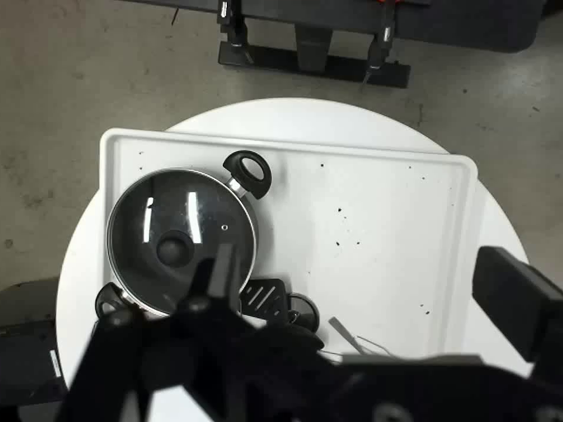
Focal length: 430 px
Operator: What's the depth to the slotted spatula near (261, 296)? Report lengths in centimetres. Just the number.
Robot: 74.7
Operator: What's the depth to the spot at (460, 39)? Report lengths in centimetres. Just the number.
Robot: 56.6
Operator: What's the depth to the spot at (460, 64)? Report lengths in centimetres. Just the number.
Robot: 145.0
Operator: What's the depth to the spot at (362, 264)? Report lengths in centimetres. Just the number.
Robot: 76.1
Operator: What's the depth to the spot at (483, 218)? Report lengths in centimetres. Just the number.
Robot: 74.1
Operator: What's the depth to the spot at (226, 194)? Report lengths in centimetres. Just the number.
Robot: 72.8
